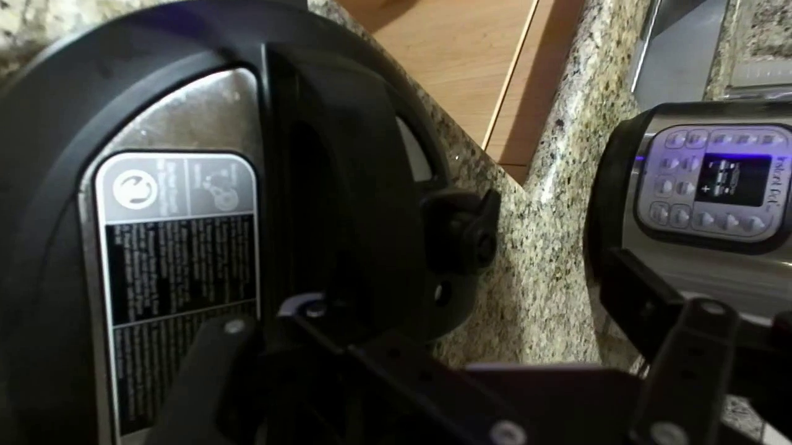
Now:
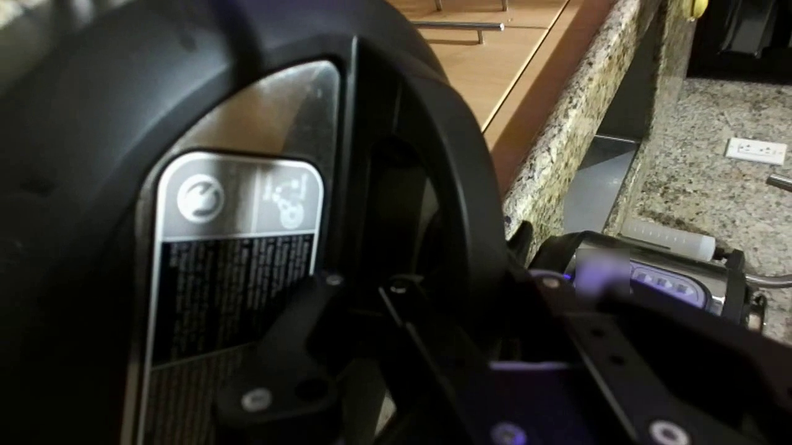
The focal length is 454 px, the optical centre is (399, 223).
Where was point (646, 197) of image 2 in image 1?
[759, 32]
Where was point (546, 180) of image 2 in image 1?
[594, 68]
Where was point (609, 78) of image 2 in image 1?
out of view
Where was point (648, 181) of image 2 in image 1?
[758, 12]
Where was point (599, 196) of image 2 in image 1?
[698, 47]
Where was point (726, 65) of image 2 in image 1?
out of view
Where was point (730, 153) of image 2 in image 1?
out of view
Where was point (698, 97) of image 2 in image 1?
out of view
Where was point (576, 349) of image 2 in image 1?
on the gripper
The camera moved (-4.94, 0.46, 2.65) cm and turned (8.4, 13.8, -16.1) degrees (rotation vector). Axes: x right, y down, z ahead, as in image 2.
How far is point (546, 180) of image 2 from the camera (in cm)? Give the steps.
Same point in image 1: (594, 68)
Lens distortion: small
With the camera's turn undone = (594, 68) rotated by (-8.4, -13.8, 16.1) degrees = (494, 186)
Shift in x = 494 - 546 = -52 px
Pixels from centre = 494 - 399 = 95 px
Depth = (focal length * move right - pixels from centre * move ahead) / shift = (454 * (-4.94) - 95 * 2.65) / (-52) = (-2242.76 - 251.75) / (-52) = -2494.51 / (-52) = 48.0 cm
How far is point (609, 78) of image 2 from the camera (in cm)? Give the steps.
Same point in image 1: out of view, so can't triangulate
Estimated depth ≈ 56.9 cm
